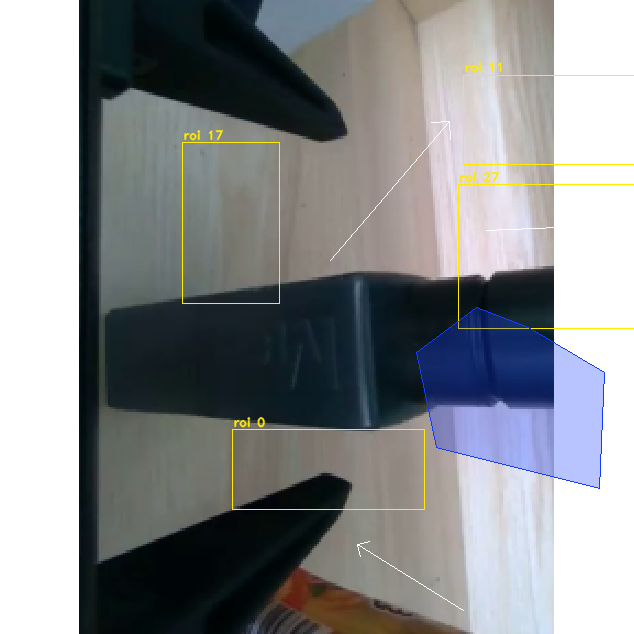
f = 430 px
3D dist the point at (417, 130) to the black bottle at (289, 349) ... 376 mm
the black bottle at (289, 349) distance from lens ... 96 mm
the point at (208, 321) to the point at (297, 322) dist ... 30 mm
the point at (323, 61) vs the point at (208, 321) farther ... the point at (323, 61)
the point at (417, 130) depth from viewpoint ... 403 mm
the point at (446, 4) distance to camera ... 413 mm
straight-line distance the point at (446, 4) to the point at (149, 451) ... 489 mm
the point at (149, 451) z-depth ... 161 mm
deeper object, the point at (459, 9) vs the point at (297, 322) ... the point at (459, 9)
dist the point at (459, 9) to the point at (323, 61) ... 236 mm
